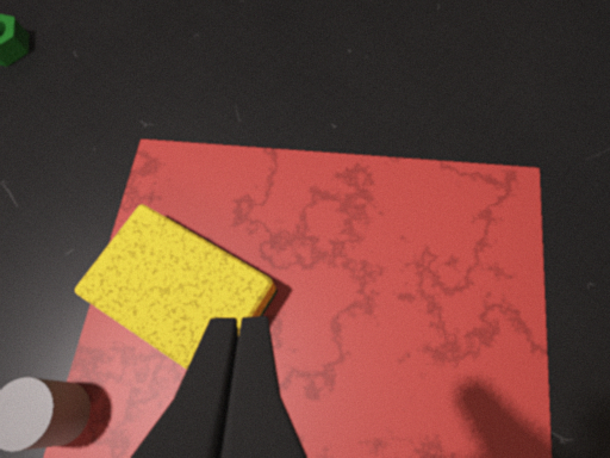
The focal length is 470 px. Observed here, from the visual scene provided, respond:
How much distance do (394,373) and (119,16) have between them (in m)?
0.391

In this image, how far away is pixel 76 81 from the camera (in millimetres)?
405

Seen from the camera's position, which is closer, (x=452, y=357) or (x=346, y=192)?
(x=452, y=357)

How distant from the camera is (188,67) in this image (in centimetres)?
39.8

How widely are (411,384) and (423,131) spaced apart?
18.4 cm

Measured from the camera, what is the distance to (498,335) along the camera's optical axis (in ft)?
0.961

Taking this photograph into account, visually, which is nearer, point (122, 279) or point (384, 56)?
point (122, 279)

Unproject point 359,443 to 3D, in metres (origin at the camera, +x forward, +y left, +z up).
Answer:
(0.278, -0.032, -0.128)

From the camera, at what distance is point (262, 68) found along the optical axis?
390mm

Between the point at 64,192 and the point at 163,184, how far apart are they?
0.263 ft

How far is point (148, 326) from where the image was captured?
0.291 m

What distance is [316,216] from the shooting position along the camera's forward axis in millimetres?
335

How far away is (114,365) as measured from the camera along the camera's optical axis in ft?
1.016

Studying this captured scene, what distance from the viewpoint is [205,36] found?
40.9 cm

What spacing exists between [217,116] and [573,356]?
304mm

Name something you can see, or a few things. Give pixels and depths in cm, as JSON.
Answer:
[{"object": "nut", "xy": [12, 41], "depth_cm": 40.7}, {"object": "sponge", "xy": [172, 284], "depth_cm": 30.0}, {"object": "cylinder", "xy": [41, 413], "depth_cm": 26.3}]

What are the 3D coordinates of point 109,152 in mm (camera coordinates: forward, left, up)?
(374, 158, 62)
